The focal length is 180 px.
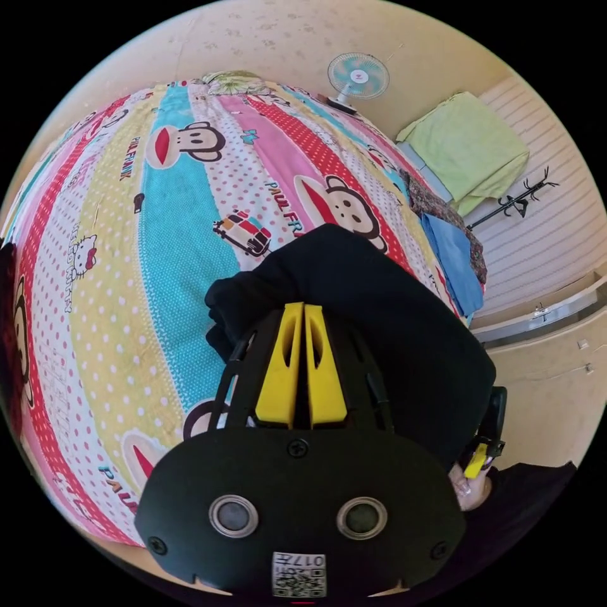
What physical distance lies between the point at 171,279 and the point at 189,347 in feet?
0.261

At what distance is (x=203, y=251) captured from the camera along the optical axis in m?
0.189

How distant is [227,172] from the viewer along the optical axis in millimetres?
243

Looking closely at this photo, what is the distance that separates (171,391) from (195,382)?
0.093 ft

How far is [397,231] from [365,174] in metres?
0.210

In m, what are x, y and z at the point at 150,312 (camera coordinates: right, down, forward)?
(-0.165, 0.001, 0.144)

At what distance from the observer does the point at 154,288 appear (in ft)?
0.498

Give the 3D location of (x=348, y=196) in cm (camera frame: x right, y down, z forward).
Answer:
(9.2, -25.3, 34.3)

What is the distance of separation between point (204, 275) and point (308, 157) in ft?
1.250

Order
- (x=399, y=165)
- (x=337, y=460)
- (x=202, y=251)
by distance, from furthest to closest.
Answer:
(x=399, y=165), (x=202, y=251), (x=337, y=460)

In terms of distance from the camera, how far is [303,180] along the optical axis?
0.988ft

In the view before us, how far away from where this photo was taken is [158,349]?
13.9 cm

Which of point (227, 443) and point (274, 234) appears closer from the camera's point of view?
point (227, 443)

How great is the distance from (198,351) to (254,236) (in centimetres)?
16.2

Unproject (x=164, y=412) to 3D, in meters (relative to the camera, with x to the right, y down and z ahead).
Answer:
(-0.140, 0.099, 0.123)

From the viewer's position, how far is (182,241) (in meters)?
0.180

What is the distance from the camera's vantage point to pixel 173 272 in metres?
0.166

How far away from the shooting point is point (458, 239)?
1.673 feet

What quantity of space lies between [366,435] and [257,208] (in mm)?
294

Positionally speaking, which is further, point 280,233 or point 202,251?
point 280,233

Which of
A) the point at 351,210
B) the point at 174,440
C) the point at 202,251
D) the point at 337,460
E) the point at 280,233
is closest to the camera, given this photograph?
the point at 337,460

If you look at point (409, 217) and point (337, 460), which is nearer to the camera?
point (337, 460)

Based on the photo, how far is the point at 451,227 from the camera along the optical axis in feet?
1.653
